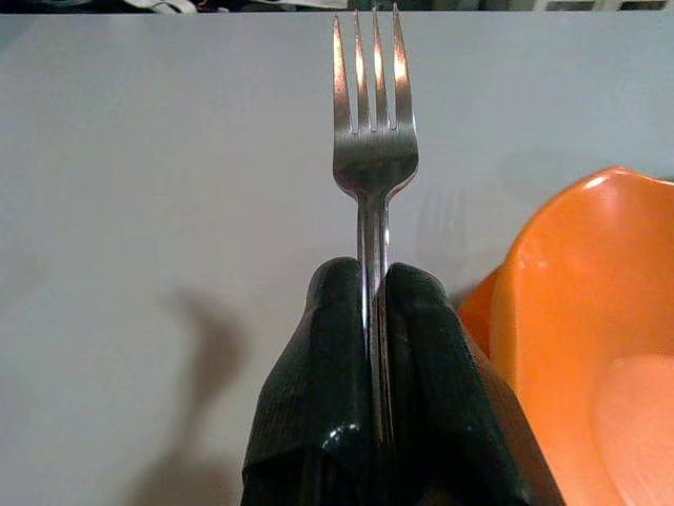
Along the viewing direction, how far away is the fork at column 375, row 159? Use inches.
approx. 4.7 in
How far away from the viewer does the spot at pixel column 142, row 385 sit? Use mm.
approx. 173 mm
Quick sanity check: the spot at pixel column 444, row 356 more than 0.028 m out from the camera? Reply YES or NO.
YES
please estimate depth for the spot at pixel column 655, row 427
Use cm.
approx. 16.4 cm
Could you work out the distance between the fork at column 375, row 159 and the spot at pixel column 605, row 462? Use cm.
approx. 14.0 cm
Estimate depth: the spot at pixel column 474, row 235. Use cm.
approx. 24.7 cm
